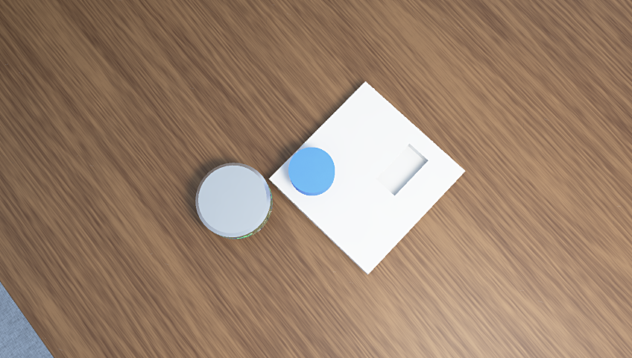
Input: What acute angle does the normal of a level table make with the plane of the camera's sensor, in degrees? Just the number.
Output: 79
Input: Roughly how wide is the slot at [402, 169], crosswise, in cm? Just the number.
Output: 3
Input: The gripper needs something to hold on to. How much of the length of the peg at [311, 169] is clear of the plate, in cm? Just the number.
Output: 2
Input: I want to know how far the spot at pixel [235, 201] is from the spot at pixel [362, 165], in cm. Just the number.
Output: 15
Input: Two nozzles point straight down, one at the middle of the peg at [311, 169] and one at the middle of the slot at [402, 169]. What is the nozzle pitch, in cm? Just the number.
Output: 10
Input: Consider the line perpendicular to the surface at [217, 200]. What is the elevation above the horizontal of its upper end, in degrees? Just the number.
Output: 90
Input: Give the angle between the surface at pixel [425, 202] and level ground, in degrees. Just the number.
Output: 0
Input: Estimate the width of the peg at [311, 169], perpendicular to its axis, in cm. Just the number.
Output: 5
